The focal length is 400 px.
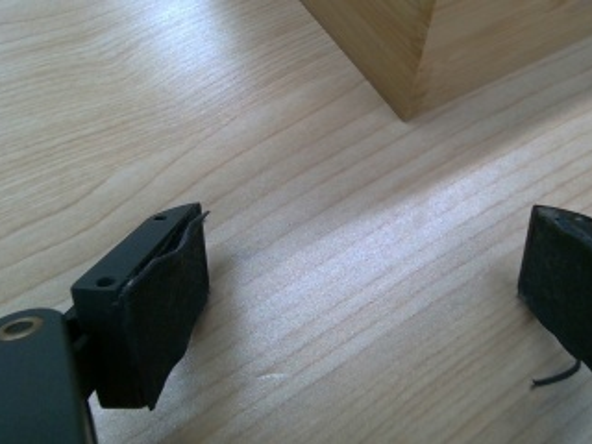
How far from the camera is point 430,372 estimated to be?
9.1cm

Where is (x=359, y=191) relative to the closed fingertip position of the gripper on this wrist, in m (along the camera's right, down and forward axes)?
(0.000, -0.011, 0.003)

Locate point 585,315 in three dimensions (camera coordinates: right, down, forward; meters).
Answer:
(0.052, 0.017, 0.068)

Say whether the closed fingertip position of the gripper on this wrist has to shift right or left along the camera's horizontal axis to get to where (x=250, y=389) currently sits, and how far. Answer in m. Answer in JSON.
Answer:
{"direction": "left", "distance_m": 0.028}

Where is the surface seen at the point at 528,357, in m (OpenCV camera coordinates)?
(0.055, 0.032, 0.091)

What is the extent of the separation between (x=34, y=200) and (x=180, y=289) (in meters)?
0.070

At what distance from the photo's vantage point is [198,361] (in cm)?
9.6

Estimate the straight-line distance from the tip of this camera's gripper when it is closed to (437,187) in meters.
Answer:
0.026

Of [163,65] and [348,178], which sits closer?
[348,178]

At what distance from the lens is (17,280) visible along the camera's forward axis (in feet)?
0.358

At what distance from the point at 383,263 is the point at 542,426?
0.050 meters

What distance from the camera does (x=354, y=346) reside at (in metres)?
0.095

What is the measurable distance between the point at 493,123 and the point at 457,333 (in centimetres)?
6.7

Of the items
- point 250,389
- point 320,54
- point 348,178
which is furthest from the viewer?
point 320,54

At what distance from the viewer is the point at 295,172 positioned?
118mm

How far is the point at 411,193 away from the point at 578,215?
0.043 m

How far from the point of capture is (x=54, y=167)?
124 millimetres

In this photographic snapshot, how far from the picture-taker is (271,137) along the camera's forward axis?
124 mm

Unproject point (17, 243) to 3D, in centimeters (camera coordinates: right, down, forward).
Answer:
(-7.5, 0.6, 11.4)

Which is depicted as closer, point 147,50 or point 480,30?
point 480,30

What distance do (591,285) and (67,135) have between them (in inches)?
5.62

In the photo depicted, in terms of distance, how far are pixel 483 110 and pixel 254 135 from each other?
0.073 meters

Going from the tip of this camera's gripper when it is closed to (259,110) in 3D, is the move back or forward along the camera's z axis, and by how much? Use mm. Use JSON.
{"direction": "forward", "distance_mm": 18}

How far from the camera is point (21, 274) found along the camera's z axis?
0.360 feet

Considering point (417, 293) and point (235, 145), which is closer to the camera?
point (417, 293)

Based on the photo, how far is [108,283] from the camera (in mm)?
65

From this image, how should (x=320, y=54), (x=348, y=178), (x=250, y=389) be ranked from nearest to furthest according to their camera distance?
1. (x=250, y=389)
2. (x=348, y=178)
3. (x=320, y=54)
